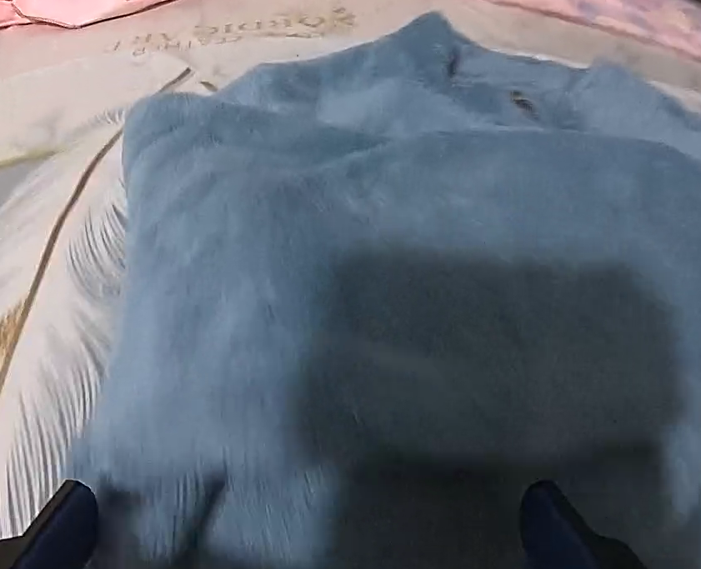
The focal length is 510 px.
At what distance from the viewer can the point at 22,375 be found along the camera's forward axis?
0.476 ft

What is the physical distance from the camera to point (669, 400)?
4.82 inches

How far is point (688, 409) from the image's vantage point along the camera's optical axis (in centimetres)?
12.2

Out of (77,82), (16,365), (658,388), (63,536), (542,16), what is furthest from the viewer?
(542,16)

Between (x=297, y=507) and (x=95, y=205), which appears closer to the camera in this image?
(x=297, y=507)

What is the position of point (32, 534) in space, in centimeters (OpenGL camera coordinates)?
(-5.9, -4.5, -7.3)

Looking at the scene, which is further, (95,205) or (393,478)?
(95,205)

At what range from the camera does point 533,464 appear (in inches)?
4.56

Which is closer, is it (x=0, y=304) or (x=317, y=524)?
(x=317, y=524)

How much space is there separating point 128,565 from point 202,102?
0.521ft

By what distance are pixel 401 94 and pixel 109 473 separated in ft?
0.644

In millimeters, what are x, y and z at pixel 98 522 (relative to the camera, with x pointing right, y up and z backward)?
(-57, -53, -97)

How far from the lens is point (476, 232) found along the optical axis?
0.145 m

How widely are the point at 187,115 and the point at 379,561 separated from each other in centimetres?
15.8

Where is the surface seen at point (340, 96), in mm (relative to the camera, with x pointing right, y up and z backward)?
(-3, 88, -229)

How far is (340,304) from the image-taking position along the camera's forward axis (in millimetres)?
122

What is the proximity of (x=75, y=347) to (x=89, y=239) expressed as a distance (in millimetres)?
53

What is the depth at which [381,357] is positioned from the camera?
0.383ft

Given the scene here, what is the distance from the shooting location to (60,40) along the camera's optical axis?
1.119ft

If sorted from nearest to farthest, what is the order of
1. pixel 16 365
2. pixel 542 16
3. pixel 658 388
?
pixel 658 388 < pixel 16 365 < pixel 542 16

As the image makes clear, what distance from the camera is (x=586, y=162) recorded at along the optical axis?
17.2 cm

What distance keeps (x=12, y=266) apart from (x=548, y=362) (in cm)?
19.7

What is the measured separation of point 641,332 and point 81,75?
1.115 feet
